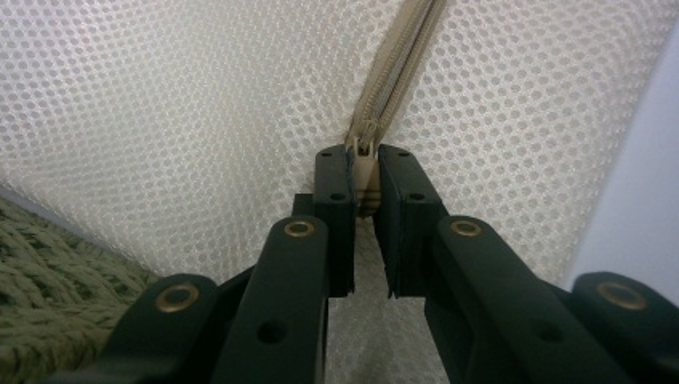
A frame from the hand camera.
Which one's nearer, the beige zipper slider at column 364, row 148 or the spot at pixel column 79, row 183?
beige zipper slider at column 364, row 148
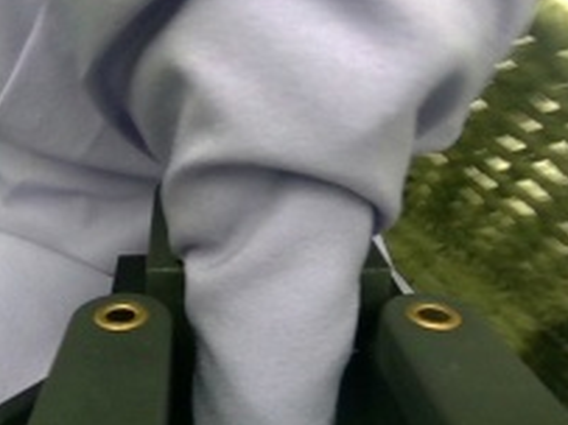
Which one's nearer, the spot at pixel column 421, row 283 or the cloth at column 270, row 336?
cloth at column 270, row 336
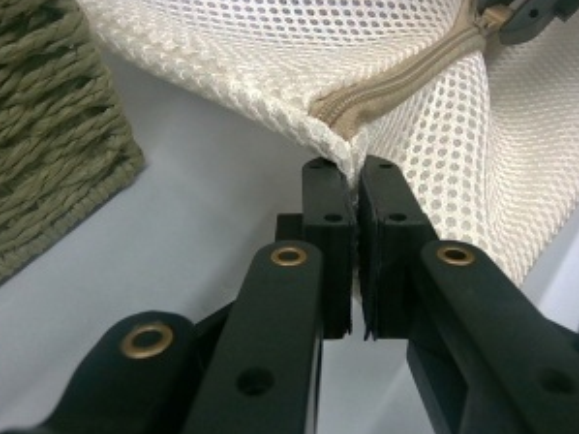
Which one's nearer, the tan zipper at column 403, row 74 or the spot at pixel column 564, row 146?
tan zipper at column 403, row 74
